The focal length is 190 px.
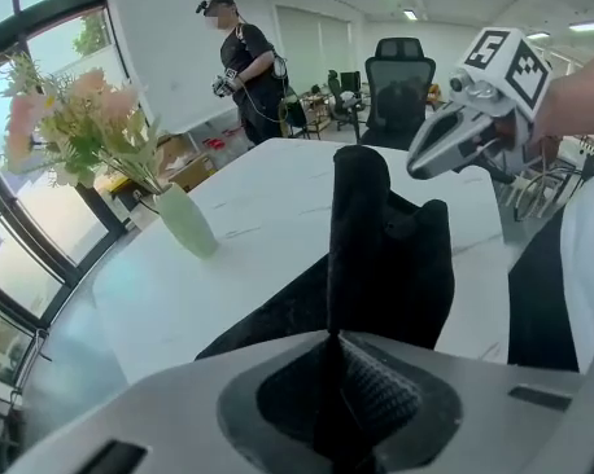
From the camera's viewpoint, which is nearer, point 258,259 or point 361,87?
point 258,259

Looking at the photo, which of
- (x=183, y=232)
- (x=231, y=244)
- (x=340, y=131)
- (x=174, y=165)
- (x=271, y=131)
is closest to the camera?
(x=183, y=232)

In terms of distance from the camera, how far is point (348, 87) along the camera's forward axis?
139.58 inches

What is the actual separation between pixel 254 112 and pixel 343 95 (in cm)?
260.4

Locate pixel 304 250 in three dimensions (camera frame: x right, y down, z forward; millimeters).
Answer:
(10, 20, 292)

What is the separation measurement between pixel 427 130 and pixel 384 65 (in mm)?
1481

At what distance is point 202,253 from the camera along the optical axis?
1.054ft

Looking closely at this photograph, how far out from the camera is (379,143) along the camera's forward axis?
118.1 centimetres

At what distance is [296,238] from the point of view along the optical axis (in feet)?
1.023

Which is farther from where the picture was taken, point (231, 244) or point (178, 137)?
point (178, 137)

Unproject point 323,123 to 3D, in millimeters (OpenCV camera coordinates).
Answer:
(464, -2259, 3547)

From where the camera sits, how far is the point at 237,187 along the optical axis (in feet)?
1.556

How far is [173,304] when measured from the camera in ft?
0.908

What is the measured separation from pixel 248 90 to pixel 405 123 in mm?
1162

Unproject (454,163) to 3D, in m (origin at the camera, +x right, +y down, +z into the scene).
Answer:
(0.163, -0.080, 0.158)

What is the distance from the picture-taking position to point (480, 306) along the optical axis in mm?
164

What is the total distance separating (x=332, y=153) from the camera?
0.497 m

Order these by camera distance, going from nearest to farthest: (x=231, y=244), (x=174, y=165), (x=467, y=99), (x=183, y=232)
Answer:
(x=467, y=99), (x=183, y=232), (x=231, y=244), (x=174, y=165)

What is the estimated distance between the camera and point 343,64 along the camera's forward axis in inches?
146.95

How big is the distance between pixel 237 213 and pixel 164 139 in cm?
206.8

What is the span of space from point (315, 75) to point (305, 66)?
34.9 cm

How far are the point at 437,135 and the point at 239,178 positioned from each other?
1.500 ft

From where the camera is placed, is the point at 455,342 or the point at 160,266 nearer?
the point at 455,342
